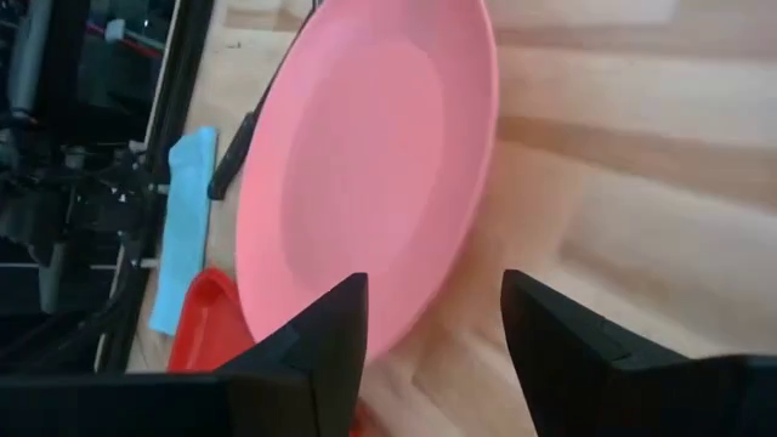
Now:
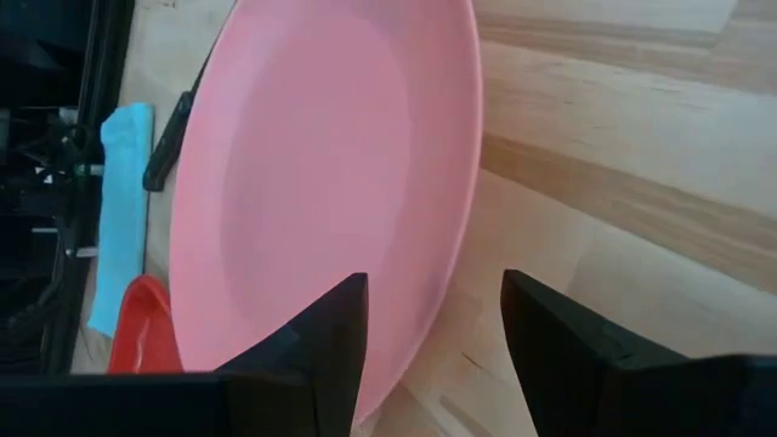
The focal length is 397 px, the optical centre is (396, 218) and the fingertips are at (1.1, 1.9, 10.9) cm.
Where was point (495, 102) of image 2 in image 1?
[509, 90]
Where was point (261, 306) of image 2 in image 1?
[315, 284]
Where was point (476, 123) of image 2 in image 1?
[491, 119]
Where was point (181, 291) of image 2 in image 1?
[247, 278]
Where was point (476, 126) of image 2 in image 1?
[490, 122]
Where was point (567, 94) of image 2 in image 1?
[563, 76]
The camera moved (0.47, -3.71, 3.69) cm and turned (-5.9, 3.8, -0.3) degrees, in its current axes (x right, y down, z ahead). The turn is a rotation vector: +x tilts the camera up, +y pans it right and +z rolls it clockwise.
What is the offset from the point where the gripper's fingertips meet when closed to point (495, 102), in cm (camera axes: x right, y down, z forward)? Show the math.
In image 1: (509, 90)
Lens distortion: small
Corrected for the turn = (509, 90) rotated by (5.9, -3.8, 0.3) degrees = (486, 46)
Parallax in y = 46 - 102 = -56 px
Pixels from centre = 46 - 218 = -172 px
Depth = (focal length * move down - pixels from centre * move ahead) / parallax = (397 * (-3.71) - (-172) * 3.69) / (-56) = (-1472.87 - (-634.68)) / (-56) = -838.19 / (-56) = 15.0 cm
Right of the camera = (x - centre x) * depth / focal length = (495 - 396) * 15.0 / 397 = 3.7 cm
Down from the camera = (y - centre y) * depth / focal length = (102 - 218) * 15.0 / 397 = -4.4 cm
From the fingertips = (right, down, depth) - fingertips = (3.7, -4.4, 15.0) - (1.1, 1.9, 10.9) = (2.6, -6.3, 4.1) cm
Would the fingertips close on that exact spot? no
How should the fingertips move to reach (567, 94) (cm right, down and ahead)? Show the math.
In image 1: (563, 76)
Lens distortion: small
Corrected for the turn = (563, 76) rotated by (5.9, -3.8, 0.3) degrees = (540, 33)
Parallax in y = 33 - 94 = -61 px
Pixels from centre = 33 - 218 = -185 px
Depth = (focal length * move down - pixels from centre * move ahead) / parallax = (397 * (-3.71) - (-185) * 3.69) / (-61) = (-1472.87 - (-682.65)) / (-61) = -790.22 / (-61) = 13.0 cm
Right of the camera = (x - centre x) * depth / focal length = (567 - 396) * 13.0 / 397 = 5.6 cm
Down from the camera = (y - centre y) * depth / focal length = (94 - 218) * 13.0 / 397 = -4.1 cm
From the fingertips = (right, down, depth) - fingertips = (5.6, -4.1, 13.0) - (1.1, 1.9, 10.9) = (4.5, -6.0, 2.1) cm
Would the fingertips close on that exact spot? no
